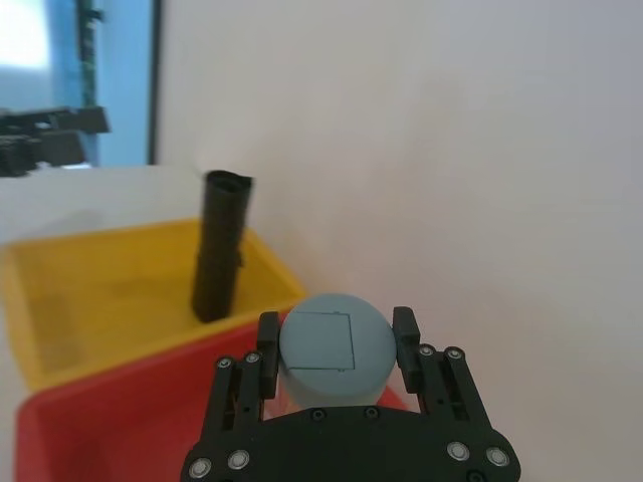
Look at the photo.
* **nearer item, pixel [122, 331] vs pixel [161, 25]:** pixel [122, 331]
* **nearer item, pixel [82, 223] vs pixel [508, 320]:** pixel [508, 320]
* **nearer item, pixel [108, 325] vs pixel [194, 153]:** pixel [108, 325]
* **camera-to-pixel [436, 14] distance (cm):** 30.6
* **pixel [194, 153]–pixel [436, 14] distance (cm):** 53.9
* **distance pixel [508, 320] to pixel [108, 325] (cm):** 37.1
